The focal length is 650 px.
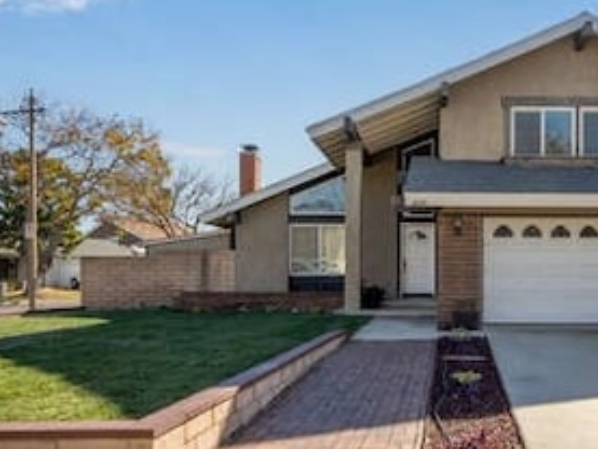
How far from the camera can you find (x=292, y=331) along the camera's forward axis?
12.0 metres

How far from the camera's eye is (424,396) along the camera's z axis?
24.0 feet

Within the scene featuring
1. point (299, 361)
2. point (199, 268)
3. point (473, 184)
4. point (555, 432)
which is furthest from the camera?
point (199, 268)

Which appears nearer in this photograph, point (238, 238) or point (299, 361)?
point (299, 361)

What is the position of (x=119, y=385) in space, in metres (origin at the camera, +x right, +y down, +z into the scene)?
(-1.71, 1.62, 6.96)

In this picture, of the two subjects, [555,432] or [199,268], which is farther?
[199,268]

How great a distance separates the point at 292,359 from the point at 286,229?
449 inches

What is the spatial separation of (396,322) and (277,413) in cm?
781

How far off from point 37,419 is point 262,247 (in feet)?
47.1

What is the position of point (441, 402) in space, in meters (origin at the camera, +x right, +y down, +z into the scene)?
(1.57, 1.97, 6.96)

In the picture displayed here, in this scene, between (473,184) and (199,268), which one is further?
(199,268)

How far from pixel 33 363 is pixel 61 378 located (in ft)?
4.72

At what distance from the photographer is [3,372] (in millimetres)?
8074

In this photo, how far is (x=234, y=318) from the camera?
50.2 feet

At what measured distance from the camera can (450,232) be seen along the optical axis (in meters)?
13.2

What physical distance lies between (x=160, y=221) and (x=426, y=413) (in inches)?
1537

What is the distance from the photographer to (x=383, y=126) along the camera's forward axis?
51.0ft

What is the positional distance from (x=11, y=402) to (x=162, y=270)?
43.1 ft

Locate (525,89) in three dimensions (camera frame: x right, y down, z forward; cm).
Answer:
(512, -307, 1419)

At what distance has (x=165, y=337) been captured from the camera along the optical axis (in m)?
11.3

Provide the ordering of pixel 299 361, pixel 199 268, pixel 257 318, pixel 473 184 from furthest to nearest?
pixel 199 268 → pixel 257 318 → pixel 473 184 → pixel 299 361

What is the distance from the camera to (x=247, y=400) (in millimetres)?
6575

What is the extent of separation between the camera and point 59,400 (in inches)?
247
